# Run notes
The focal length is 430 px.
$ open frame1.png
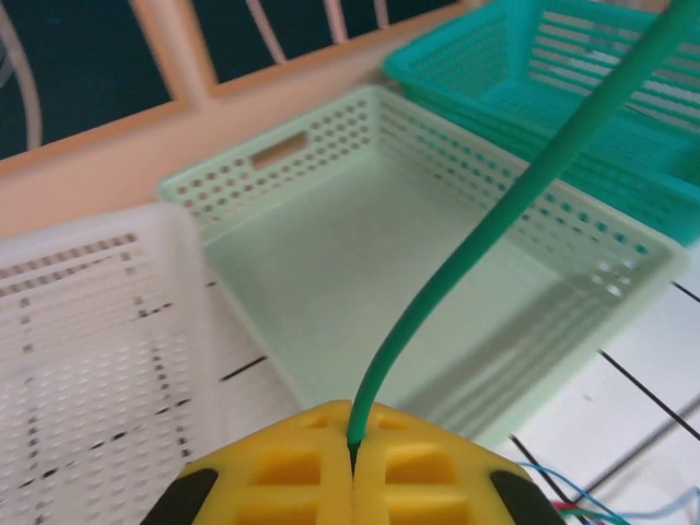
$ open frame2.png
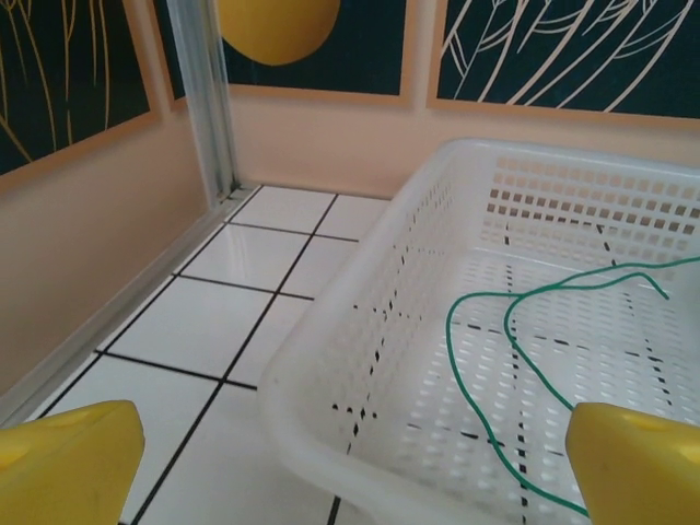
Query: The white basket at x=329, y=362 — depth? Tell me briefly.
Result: The z-distance from the camera to the white basket at x=329, y=362 is 201 mm.
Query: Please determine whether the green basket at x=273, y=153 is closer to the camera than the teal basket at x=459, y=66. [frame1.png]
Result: Yes.
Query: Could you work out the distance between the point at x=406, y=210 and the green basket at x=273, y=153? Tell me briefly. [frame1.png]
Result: The distance separating the point at x=406, y=210 and the green basket at x=273, y=153 is roughly 145 mm.
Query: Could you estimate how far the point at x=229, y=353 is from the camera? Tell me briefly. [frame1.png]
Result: Along the camera's viewing axis, the point at x=229, y=353 is 355 mm out.
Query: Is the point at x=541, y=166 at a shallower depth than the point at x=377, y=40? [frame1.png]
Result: Yes.
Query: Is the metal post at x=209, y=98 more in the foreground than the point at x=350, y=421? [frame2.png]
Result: No.
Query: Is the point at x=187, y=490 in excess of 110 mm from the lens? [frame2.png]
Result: Yes.
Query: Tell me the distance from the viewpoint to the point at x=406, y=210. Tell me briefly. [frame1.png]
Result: The point at x=406, y=210 has a depth from the camera of 440 mm.
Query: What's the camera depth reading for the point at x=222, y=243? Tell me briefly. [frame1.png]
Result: Seen from the camera, the point at x=222, y=243 lies at a depth of 436 mm.
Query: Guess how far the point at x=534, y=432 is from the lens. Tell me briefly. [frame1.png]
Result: Looking through the camera, the point at x=534, y=432 is about 291 mm away.
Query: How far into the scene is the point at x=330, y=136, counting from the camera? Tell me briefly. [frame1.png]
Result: Relative to the camera, the point at x=330, y=136 sits at a depth of 461 mm.
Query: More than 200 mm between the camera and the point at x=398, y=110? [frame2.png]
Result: Yes.
